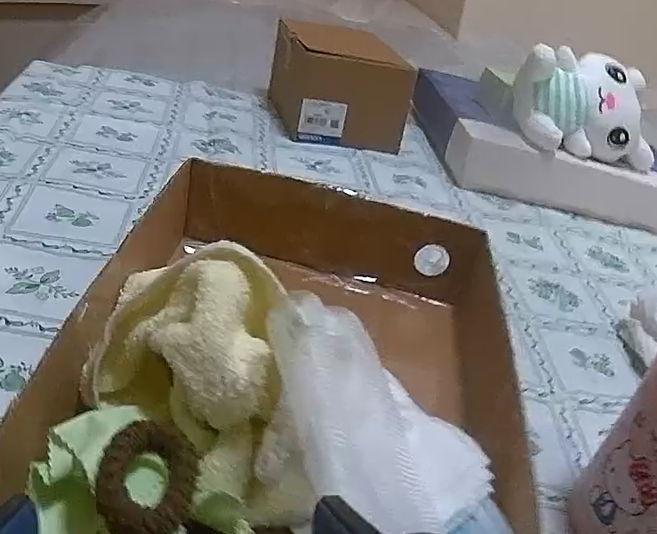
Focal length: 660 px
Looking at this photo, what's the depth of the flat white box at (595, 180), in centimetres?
That's 70.0 cm.
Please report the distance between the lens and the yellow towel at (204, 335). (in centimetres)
It's about 25.6 cm away.
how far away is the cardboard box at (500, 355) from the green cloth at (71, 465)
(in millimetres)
Around 230 mm, point to point.
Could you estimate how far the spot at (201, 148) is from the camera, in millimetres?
The camera is 628 mm from the spot at (201, 148).
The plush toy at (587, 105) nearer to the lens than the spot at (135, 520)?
no
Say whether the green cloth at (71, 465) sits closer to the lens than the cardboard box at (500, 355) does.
yes
